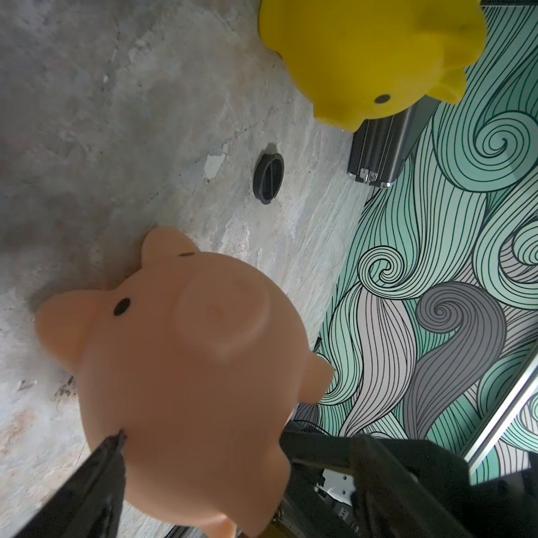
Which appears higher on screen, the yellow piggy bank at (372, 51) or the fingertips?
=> The yellow piggy bank at (372, 51)
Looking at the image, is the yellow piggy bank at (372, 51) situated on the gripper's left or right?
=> Right
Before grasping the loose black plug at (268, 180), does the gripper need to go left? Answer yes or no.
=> No
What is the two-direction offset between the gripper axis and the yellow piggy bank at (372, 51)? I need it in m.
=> Right 0.06 m, then up 0.11 m
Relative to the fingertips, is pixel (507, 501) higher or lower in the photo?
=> Lower
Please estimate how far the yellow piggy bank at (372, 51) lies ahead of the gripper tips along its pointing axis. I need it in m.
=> 0.11 m
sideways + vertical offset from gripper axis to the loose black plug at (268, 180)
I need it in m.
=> Right 0.02 m, then up 0.04 m
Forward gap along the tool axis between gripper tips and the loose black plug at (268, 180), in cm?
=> 18 cm
